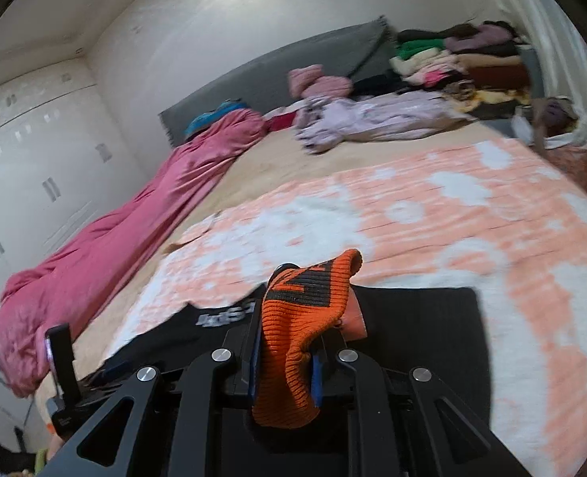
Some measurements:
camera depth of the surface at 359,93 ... 139.1 centimeters.
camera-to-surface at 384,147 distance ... 61.2 centimeters.
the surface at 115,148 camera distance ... 210.3 centimeters.
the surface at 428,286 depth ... 23.8 centimeters.
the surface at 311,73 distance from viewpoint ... 135.1 centimeters.
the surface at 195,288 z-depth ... 41.4 centimeters.
